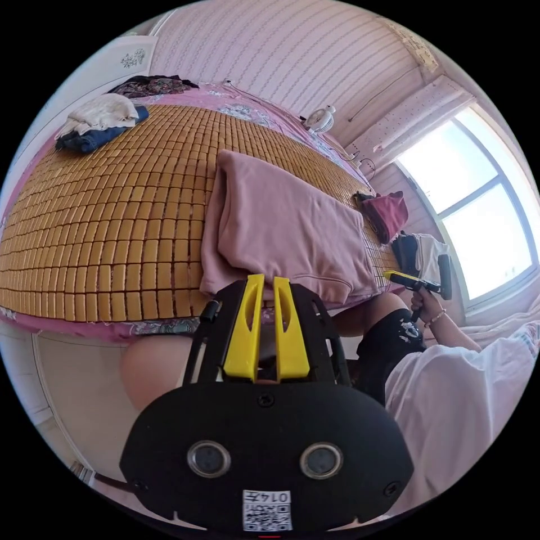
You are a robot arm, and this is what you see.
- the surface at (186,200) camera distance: 22.2 cm
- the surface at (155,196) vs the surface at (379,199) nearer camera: the surface at (155,196)
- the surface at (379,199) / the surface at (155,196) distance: 79.2 cm
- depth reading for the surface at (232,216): 22.8 cm
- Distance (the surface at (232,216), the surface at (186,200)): 8.7 cm
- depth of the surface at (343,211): 38.3 cm
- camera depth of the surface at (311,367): 6.2 cm
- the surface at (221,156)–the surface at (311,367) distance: 35.2 cm
